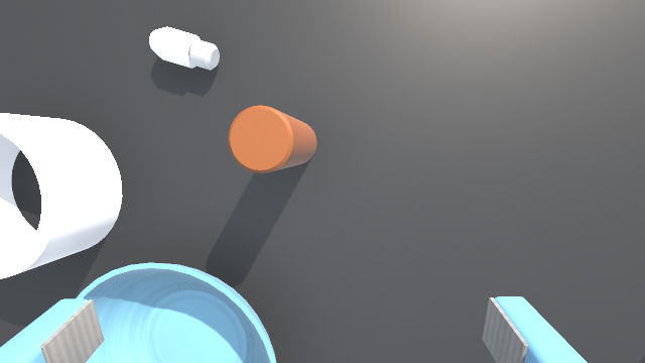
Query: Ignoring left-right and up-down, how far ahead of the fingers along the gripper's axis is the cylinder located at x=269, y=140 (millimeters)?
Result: 59 millimeters
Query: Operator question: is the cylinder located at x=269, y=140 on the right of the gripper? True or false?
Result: false
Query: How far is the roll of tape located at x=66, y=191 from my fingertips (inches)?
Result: 6.4 inches
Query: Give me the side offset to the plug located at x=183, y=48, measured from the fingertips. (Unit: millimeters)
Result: 72 millimeters left
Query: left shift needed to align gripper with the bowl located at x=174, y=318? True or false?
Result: true
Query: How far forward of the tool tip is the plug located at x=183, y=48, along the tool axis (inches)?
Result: 5.0 inches
